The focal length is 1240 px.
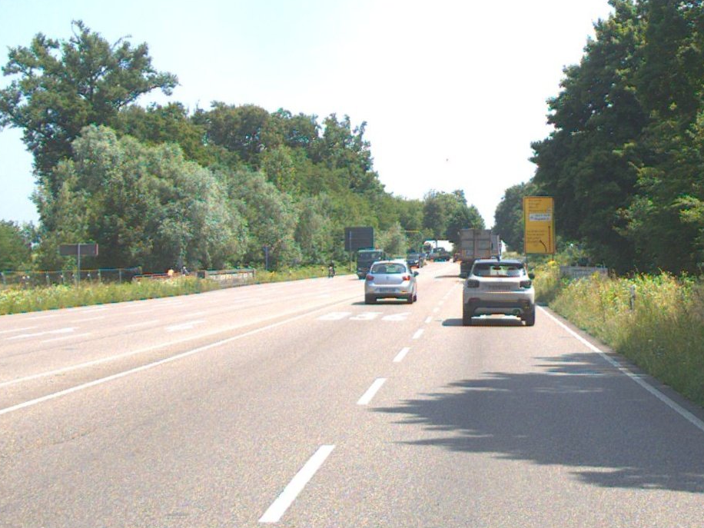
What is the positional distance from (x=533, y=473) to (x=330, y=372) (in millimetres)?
9112

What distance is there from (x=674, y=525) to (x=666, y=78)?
148ft

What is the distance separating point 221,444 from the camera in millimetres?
10926

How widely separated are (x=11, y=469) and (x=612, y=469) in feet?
14.9

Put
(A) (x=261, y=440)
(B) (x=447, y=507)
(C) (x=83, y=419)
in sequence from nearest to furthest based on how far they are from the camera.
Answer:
(B) (x=447, y=507), (A) (x=261, y=440), (C) (x=83, y=419)

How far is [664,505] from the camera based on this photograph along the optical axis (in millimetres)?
7866

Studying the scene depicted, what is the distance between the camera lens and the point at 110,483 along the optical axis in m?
9.09

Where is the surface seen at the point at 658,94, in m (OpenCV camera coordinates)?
(11.87, -6.31, 47.20)

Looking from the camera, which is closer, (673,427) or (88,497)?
(88,497)

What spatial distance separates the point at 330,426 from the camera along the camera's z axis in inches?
476

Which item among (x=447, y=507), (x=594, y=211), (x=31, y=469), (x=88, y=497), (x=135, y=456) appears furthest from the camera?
(x=594, y=211)

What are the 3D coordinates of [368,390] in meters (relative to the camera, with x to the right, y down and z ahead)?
(0.21, 1.48, 15.46)

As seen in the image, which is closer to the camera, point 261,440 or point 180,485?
point 180,485

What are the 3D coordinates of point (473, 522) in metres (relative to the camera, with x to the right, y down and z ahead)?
(0.74, 1.50, 7.56)

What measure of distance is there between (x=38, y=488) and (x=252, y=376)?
864 cm

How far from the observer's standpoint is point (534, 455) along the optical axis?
33.1 feet

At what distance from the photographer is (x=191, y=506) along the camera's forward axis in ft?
27.0

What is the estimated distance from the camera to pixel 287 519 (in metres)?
7.70

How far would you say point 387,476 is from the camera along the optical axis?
914 cm

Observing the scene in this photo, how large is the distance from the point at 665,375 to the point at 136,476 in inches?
349

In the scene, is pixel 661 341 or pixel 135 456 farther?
pixel 661 341

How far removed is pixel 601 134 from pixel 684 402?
65529mm

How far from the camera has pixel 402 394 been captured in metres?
14.9
